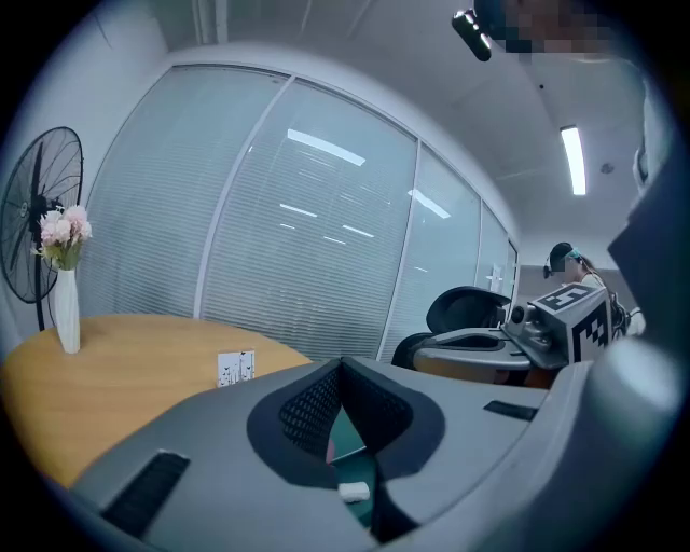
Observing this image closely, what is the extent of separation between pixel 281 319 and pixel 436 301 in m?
0.733

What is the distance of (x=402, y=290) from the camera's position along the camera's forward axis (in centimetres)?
115.0

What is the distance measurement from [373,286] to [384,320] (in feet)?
0.877

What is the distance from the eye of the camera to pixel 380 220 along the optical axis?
3.397ft

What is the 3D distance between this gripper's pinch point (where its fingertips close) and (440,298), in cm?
46.4

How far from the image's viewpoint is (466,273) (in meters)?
1.501

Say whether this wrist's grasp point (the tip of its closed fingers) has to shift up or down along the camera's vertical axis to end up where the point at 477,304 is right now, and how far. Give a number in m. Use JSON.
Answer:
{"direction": "down", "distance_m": 0.037}

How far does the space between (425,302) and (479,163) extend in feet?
7.392

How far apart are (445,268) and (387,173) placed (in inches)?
37.77

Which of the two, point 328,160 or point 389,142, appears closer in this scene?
point 328,160

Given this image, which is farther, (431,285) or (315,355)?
(431,285)

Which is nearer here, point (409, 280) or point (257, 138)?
point (257, 138)

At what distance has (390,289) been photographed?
1103mm

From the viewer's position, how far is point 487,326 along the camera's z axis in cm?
42.3

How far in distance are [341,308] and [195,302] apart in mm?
781

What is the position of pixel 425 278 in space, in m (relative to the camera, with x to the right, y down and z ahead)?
(0.636, 0.023, 1.239)

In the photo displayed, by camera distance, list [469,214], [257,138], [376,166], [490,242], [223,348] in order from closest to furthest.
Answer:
[223,348]
[257,138]
[376,166]
[469,214]
[490,242]

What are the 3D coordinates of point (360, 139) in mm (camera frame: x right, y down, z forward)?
(98, -957, 942)

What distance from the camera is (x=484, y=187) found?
5.567ft

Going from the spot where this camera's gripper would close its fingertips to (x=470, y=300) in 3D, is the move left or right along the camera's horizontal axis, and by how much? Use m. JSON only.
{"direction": "right", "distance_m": 0.377}

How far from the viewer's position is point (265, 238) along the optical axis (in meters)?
0.765

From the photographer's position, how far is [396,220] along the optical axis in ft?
3.575

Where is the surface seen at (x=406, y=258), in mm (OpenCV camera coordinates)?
(443, -130, 1147)

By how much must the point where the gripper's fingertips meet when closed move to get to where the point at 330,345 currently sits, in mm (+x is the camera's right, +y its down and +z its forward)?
(-106, 371, 831)

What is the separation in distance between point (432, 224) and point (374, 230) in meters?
0.608

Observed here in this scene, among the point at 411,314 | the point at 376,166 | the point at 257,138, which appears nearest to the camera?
the point at 257,138

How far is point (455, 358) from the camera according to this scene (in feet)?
0.347
